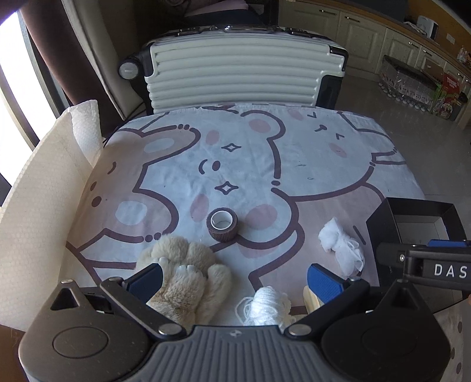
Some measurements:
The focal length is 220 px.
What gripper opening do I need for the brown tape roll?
4.1 cm

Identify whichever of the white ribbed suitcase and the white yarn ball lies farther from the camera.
the white ribbed suitcase

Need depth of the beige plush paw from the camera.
20.8 cm

